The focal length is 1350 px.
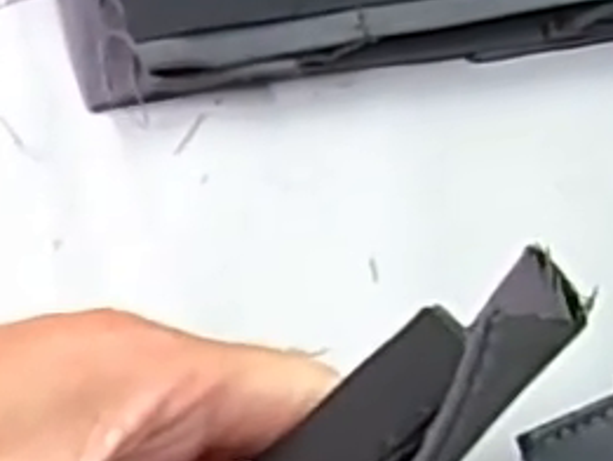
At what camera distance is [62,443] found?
8.43 inches

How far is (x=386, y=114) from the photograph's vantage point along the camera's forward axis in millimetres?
333

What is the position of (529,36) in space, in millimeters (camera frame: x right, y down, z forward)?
(57, -49, 344)

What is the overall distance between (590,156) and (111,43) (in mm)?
119

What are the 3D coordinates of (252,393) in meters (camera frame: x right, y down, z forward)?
(-0.009, 0.028, 0.237)

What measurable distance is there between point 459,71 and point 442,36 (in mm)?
13

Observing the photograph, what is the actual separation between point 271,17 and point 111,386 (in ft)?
0.435

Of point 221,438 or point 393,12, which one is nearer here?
point 221,438

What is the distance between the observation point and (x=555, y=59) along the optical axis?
1.148 feet

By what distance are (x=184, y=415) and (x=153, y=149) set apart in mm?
108

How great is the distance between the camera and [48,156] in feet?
1.045

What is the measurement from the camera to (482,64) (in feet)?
1.129

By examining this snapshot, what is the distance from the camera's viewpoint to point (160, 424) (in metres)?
0.227

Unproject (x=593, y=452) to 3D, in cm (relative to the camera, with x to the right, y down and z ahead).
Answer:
(5.6, 4.3, 27.2)

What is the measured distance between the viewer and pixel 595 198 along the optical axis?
0.325m

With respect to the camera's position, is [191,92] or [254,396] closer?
[254,396]

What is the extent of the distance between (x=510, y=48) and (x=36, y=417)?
0.179m

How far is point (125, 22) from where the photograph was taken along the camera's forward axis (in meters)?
0.324

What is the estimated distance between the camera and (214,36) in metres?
0.322
